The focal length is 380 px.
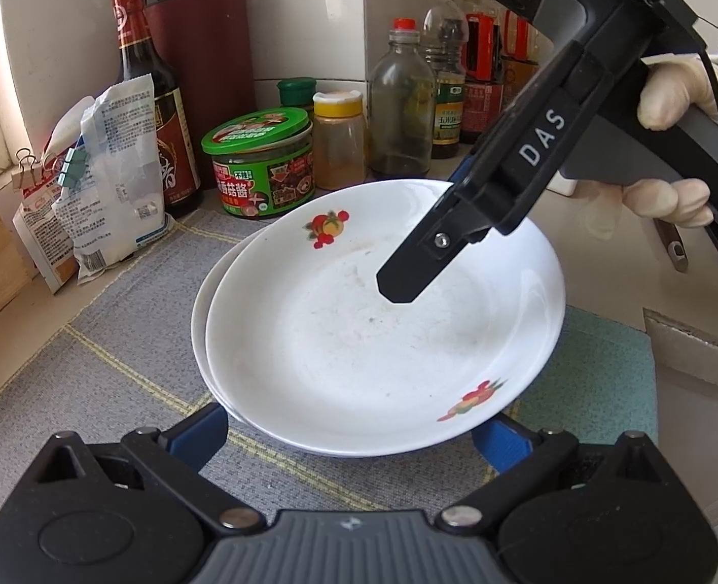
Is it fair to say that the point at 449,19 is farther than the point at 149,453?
Yes

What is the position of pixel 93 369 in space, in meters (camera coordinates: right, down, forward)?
(-0.184, 0.051, 0.211)

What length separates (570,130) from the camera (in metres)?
0.091

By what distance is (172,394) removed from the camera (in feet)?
0.655

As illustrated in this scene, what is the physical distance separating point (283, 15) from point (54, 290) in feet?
1.223

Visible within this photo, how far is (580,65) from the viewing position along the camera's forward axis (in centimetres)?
8.9

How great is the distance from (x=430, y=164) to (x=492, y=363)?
0.990 ft

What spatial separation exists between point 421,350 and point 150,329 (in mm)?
190

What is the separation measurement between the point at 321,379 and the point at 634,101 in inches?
7.41

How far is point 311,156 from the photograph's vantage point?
342 mm

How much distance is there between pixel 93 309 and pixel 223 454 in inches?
7.22

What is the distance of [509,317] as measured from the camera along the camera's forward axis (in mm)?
156

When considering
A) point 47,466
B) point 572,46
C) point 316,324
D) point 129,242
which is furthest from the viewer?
point 129,242

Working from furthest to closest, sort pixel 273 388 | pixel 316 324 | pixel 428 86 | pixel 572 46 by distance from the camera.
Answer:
1. pixel 428 86
2. pixel 316 324
3. pixel 273 388
4. pixel 572 46

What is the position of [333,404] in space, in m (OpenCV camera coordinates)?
(-0.010, 0.047, 0.154)

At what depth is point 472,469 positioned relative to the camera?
0.547 feet

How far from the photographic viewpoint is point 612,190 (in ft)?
0.490

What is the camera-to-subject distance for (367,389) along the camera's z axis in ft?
0.522

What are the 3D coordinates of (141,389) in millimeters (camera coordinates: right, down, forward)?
(-136, 59, 202)

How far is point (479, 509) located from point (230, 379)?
11.6cm

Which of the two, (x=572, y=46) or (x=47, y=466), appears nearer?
(x=47, y=466)

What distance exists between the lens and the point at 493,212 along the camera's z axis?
0.096 m

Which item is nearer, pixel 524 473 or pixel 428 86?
pixel 524 473
